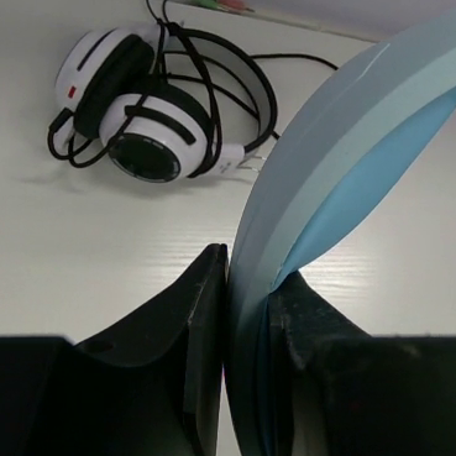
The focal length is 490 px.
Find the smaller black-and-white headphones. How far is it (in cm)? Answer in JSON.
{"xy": [118, 99], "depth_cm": 39.8}
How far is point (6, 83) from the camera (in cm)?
45.7
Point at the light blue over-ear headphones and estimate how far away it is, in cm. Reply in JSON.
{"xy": [358, 132], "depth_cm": 9.6}
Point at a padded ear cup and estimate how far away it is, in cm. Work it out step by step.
Location: (131, 59)
Opposite edges: (75, 130), (145, 42)
Size in the image = sqrt((145 - 75)^2 + (130 - 42)^2) = 112 px
True size: about 9.6 cm
Distance from the camera = focal length * true size / size in the image = 490 * 9.6 / 112 = 42.0 cm
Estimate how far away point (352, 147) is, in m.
0.097
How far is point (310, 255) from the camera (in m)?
0.114
